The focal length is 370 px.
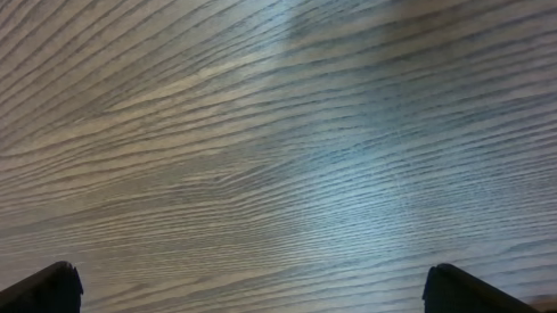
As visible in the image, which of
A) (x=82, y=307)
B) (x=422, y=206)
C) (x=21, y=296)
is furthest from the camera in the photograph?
(x=82, y=307)

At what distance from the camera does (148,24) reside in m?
0.22

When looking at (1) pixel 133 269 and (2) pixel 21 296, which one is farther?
(1) pixel 133 269

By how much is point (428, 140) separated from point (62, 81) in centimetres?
24.6

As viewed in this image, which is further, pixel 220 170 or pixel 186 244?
pixel 186 244

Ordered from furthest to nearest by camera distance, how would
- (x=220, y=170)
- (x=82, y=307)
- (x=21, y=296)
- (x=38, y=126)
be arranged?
(x=82, y=307) → (x=38, y=126) → (x=220, y=170) → (x=21, y=296)

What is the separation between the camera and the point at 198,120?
0.794 ft

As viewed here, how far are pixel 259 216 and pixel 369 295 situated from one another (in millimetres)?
103

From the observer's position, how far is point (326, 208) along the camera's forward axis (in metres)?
0.25

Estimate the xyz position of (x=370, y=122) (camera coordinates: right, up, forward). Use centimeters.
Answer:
(5.3, 2.0, 21.6)

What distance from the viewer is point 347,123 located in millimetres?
220

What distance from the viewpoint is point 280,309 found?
0.32 metres

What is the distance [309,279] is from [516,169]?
0.524ft

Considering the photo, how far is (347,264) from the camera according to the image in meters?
0.27

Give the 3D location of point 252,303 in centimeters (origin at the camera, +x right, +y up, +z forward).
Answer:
(-2.3, -12.7, 32.2)

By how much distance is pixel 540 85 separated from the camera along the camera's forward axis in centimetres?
18.8

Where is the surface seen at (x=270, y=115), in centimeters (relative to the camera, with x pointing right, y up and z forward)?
(-0.5, 2.5, 22.9)

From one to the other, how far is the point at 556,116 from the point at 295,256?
0.18 meters

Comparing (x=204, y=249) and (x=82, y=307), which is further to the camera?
(x=82, y=307)

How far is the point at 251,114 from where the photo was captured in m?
0.23

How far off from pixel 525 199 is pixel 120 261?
0.32m

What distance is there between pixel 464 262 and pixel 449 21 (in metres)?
0.15

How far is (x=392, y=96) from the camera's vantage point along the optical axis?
206mm
